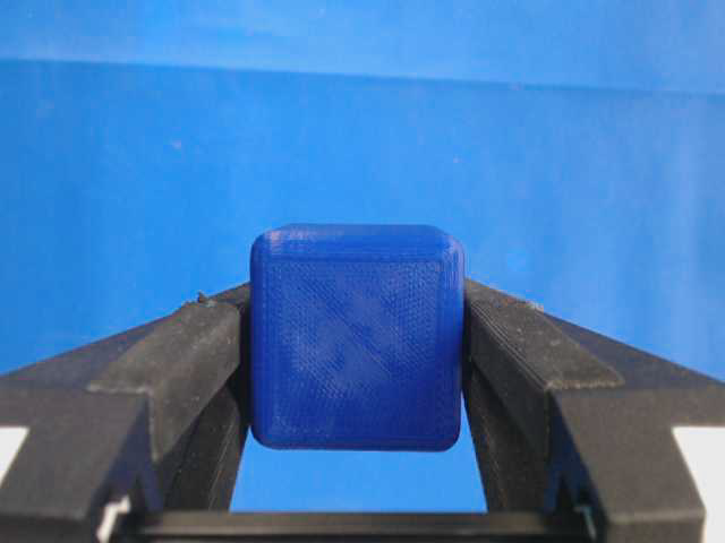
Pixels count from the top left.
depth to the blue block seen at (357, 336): 130 mm.
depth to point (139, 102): 357 mm.
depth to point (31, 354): 364 mm.
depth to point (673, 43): 353 mm.
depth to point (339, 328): 130 mm.
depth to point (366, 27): 354 mm.
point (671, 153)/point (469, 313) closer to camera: Point (469, 313).
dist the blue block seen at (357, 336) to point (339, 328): 4 mm.
